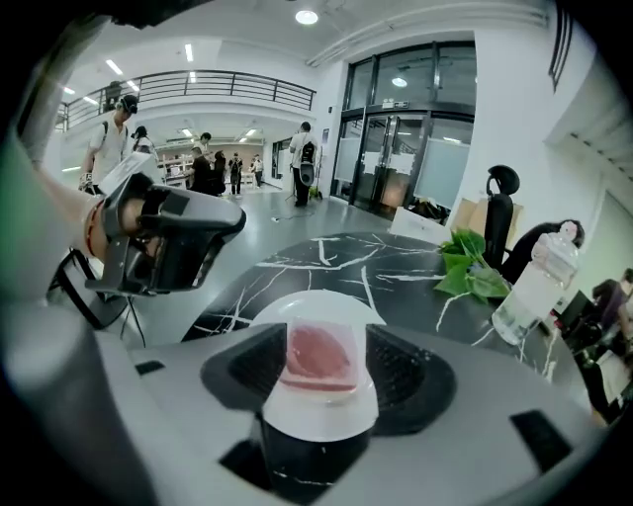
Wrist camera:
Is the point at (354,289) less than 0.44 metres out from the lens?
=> yes
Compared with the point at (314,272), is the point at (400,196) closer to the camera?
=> no
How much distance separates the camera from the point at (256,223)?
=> 2.26 metres
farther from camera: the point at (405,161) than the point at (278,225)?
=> yes
